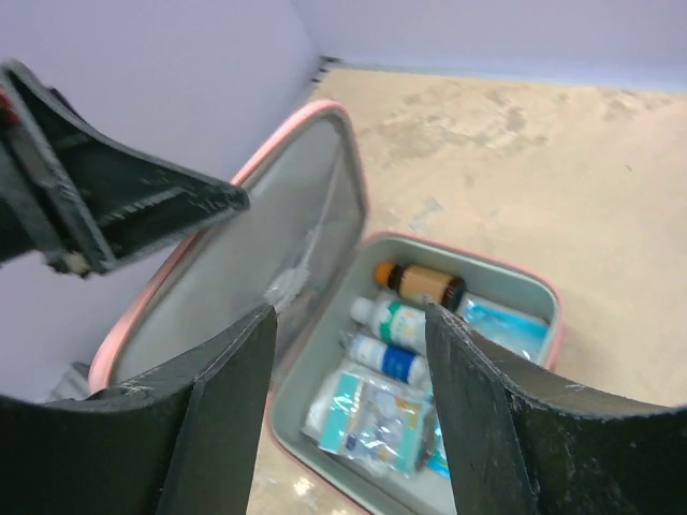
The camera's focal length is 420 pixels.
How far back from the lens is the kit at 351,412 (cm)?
43.0 cm
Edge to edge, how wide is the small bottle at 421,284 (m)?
0.041 m
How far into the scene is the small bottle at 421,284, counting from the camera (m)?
0.464 m
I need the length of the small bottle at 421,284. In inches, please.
4.0 in
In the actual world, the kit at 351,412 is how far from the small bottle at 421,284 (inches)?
6.0 in
